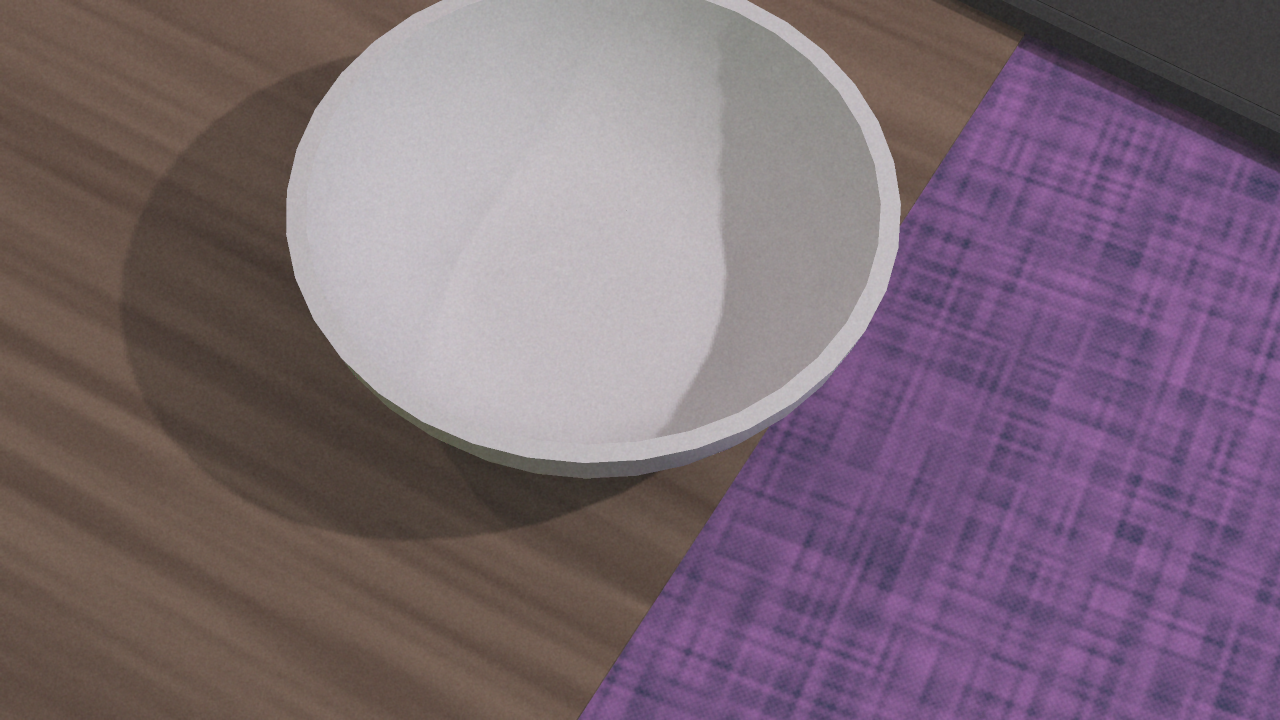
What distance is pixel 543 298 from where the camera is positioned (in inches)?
14.76

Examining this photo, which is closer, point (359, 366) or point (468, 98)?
point (359, 366)

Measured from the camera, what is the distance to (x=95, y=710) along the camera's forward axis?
340 millimetres

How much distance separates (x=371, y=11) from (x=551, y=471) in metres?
0.113

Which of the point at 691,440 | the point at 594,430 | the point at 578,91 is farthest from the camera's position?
the point at 578,91

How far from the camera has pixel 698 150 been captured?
0.386 metres

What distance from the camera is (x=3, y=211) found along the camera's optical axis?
388mm

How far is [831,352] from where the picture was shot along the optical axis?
0.340 m

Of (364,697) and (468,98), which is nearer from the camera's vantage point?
(364,697)

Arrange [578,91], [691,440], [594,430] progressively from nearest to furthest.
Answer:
[691,440] < [594,430] < [578,91]

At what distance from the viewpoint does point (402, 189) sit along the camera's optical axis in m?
0.377

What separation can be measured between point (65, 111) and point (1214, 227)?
0.632 feet

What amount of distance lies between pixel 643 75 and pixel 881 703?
4.36 inches

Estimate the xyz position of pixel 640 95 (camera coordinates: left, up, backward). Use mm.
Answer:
(0, 43, -387)

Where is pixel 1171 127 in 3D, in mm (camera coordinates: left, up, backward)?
(-90, 39, -401)

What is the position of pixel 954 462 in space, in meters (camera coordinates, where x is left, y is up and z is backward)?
(-0.048, -0.016, -0.365)

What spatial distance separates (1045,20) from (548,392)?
0.111m

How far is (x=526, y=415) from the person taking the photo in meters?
0.362

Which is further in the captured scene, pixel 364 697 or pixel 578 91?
pixel 578 91

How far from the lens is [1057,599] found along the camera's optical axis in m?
0.352

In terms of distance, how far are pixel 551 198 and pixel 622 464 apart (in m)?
0.069

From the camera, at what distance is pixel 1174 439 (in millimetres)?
368

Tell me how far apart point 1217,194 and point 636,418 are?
0.354ft
